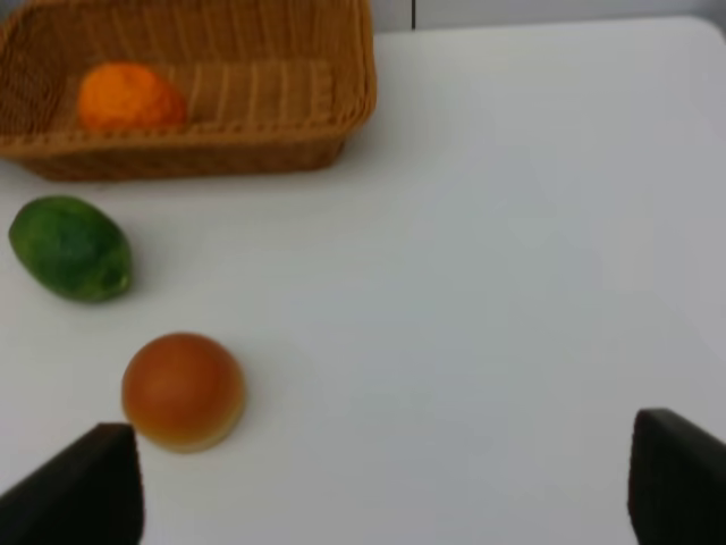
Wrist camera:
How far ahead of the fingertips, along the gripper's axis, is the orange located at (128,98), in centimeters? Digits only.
38.7
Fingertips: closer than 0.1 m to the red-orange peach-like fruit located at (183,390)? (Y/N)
N
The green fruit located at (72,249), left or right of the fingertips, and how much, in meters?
0.172 left
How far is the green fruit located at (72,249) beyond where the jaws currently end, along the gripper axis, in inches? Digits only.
11.9
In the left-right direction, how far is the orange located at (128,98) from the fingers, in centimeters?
15.1 left
